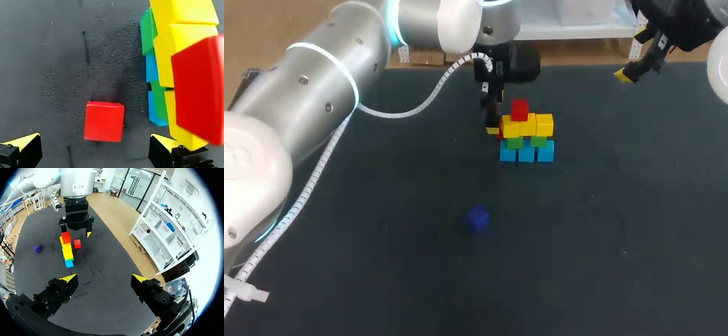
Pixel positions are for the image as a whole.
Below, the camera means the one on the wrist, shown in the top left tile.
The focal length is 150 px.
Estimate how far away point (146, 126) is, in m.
0.144
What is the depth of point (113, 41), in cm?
14.9
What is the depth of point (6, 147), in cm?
7.0
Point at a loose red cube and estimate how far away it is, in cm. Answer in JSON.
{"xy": [103, 122], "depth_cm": 11.8}
